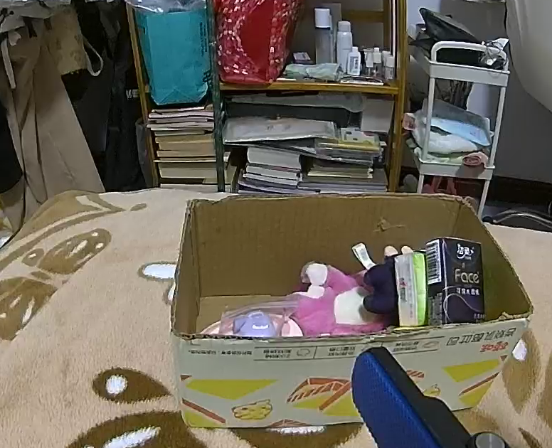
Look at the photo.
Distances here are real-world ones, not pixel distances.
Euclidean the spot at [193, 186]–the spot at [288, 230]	86.4 centimeters
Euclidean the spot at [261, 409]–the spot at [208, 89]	91.6 centimeters
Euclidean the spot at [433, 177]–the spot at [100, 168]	99.3 centimeters
